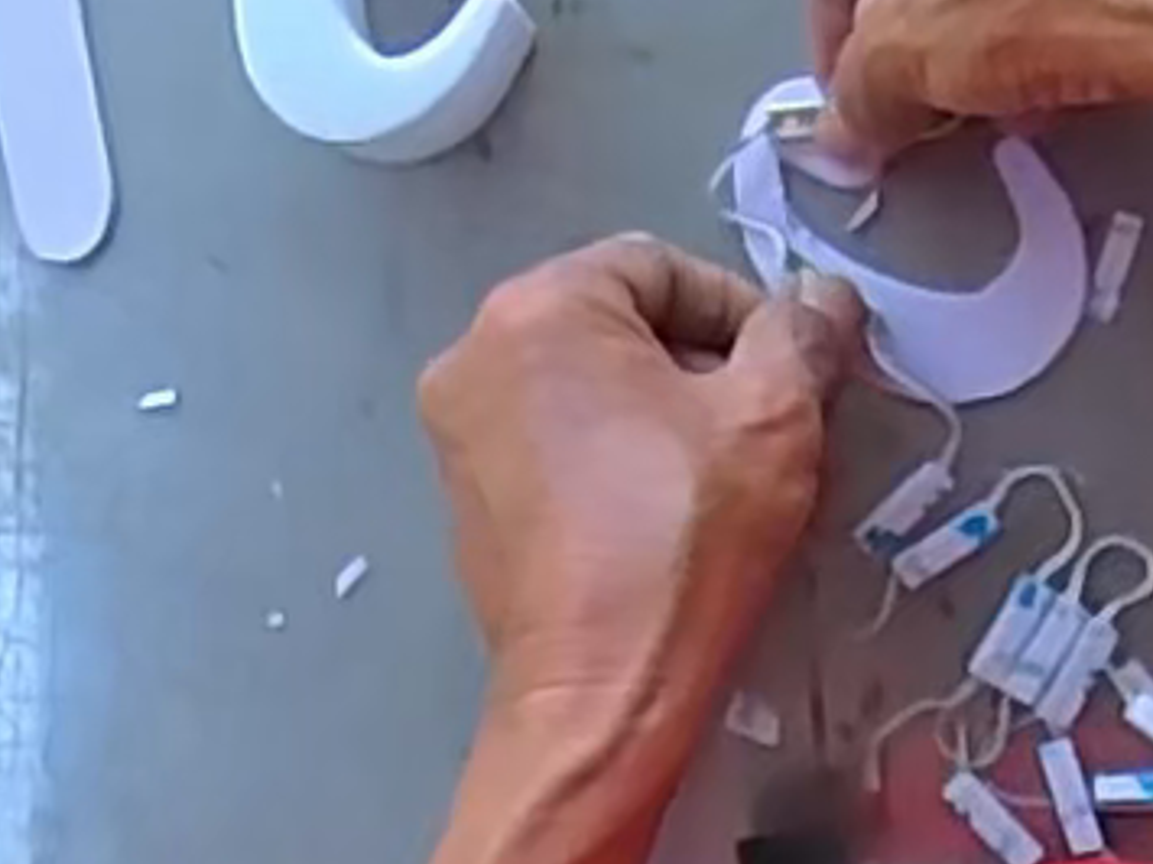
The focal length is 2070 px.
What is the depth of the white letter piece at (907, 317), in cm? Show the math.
Endpoints: (754, 103), (1073, 339)
Physical size: about 9.3 cm
Apparent size = sqrt((1073 - 754)^2 + (339 - 103)^2) = 397 px
Distance from the camera = focal length * physical size / apparent size = 2070 * 9.3 / 397 = 48.5 cm
